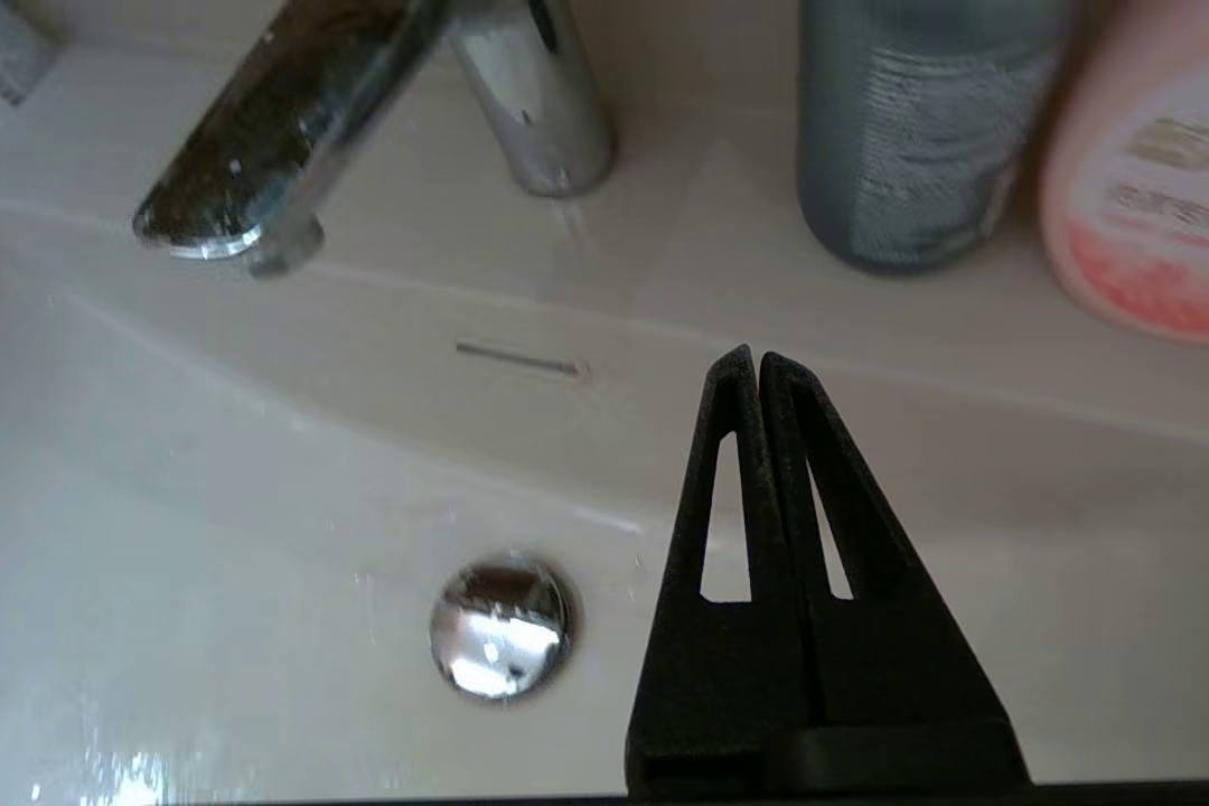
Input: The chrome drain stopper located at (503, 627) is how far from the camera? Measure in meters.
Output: Somewhere near 0.34 m.
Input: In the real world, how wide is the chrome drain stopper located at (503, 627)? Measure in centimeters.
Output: Close to 7 cm.
